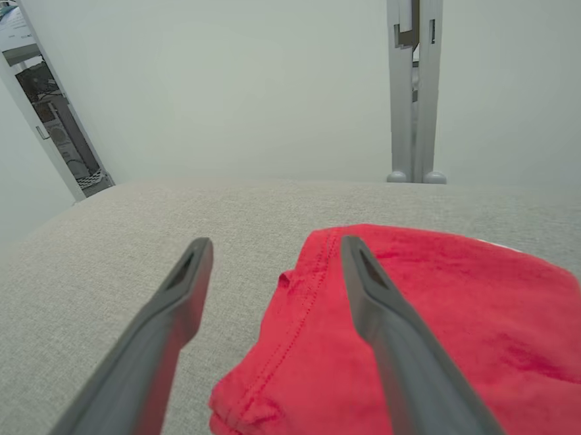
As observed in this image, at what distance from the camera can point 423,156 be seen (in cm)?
64.6

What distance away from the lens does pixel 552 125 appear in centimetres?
53.1

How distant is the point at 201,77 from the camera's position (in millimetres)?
743

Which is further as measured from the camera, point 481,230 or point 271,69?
point 271,69

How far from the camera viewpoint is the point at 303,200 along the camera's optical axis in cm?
37.9

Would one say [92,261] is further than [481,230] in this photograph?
Yes

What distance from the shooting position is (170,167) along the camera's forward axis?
96.1 cm

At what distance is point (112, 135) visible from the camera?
3.260 feet

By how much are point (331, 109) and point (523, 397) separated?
23.79 inches

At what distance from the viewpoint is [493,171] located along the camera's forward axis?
606mm

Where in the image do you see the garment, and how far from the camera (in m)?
[469,326], 0.158 m

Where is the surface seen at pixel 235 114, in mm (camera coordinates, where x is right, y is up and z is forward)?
(-131, 246, 762)

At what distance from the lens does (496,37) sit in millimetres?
496

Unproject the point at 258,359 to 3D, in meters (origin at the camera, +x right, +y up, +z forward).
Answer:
(-0.016, -0.073, 0.163)

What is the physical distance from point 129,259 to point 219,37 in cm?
54.0

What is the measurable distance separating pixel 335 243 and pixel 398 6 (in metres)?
0.500

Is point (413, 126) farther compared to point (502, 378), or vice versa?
point (413, 126)

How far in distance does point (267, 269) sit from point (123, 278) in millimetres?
151
